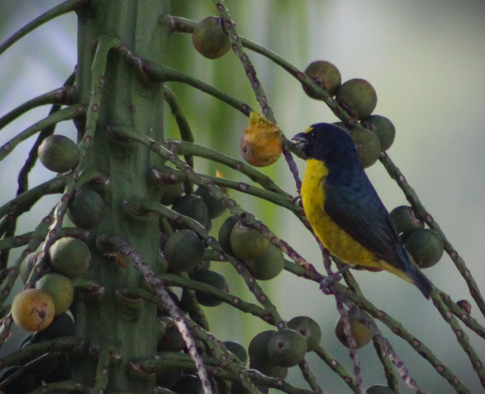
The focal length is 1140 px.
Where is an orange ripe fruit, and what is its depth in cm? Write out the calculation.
Pixel: (261, 142)
Edge pixels: (258, 114), (262, 166)
Span in the image = √((262 − 258)² + (166 − 114)²) = 52 px
Physical span ≈ 2.2 cm
Distance from the camera = focal length × physical span ÷ span in the image = 1140 × 2.2 ÷ 52 = 48.2 cm
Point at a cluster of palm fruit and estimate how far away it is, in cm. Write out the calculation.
Pixel: (356, 108)
Edge pixels: (318, 60), (384, 150)
Span in the image = √((384 − 318)² + (150 − 60)²) = 112 px
Physical span ≈ 5.0 cm
Distance from the camera = focal length × physical span ÷ span in the image = 1140 × 5.0 ÷ 112 = 50.9 cm
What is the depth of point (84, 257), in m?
0.423
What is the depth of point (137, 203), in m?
0.459
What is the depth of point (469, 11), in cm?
69.5
